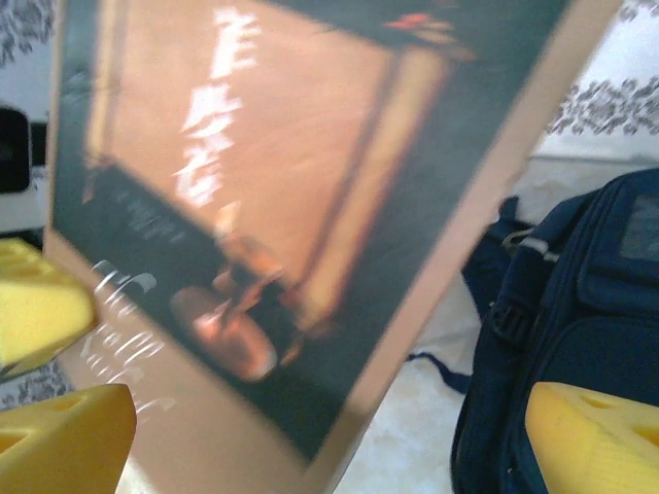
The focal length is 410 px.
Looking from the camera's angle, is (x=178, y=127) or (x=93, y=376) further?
(x=93, y=376)

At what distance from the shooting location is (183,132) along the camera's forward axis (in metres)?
0.112

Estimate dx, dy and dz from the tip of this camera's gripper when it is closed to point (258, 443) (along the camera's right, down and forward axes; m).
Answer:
(-0.021, 0.021, 0.024)

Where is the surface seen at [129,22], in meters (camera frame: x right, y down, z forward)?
(-0.058, -0.067, 0.116)

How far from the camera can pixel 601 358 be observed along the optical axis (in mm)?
295

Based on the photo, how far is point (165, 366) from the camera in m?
0.134

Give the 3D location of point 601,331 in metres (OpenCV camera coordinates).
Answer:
(0.210, 0.062, 0.309)

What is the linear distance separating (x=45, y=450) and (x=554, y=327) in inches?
14.24

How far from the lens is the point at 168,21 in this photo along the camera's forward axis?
0.109 metres

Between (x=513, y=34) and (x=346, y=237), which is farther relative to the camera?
(x=346, y=237)

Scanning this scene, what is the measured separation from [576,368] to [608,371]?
2.0 cm

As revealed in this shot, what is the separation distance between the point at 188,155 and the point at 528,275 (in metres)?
0.361

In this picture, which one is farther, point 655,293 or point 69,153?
point 655,293

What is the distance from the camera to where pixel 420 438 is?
0.375m

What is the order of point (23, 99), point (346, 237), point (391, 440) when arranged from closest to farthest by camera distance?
1. point (346, 237)
2. point (391, 440)
3. point (23, 99)

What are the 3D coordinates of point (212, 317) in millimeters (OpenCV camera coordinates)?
(-34, 19, 119)

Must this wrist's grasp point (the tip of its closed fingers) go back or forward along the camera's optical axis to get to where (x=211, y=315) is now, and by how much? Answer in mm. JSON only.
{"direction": "forward", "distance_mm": 26}

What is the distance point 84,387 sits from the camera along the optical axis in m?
0.165

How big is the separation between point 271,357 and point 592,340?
297mm

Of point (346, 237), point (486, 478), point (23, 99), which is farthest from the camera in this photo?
point (23, 99)

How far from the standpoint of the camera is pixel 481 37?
7.6 centimetres

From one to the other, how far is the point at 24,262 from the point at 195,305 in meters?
0.088

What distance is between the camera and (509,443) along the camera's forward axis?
0.288m

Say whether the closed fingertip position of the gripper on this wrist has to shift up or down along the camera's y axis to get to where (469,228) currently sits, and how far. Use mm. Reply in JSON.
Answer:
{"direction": "up", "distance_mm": 40}

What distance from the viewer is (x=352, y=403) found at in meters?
0.100

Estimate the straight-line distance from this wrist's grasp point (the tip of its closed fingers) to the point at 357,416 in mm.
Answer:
11

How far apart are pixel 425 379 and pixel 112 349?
33.7 cm
